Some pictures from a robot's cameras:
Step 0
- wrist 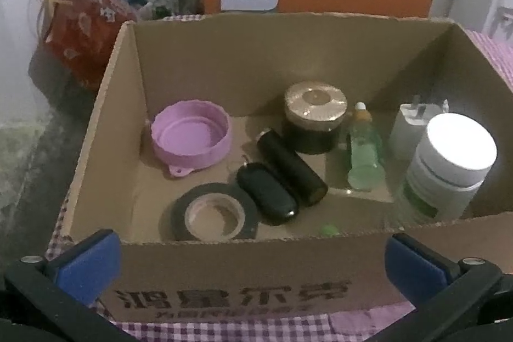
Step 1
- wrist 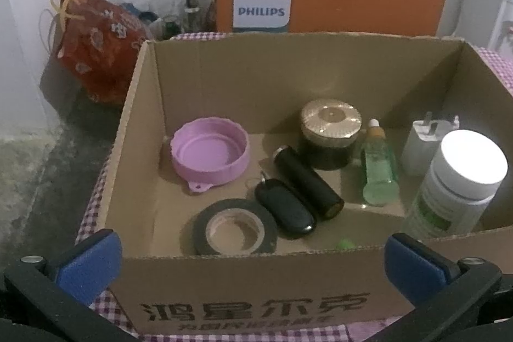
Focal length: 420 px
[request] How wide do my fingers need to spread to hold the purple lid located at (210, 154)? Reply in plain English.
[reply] Around 7.3cm across.
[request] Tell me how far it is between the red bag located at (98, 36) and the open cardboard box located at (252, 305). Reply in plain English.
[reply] My estimate is 87.2cm.
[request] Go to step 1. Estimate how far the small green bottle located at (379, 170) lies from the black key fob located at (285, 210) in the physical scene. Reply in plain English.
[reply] That's roughly 8.6cm.
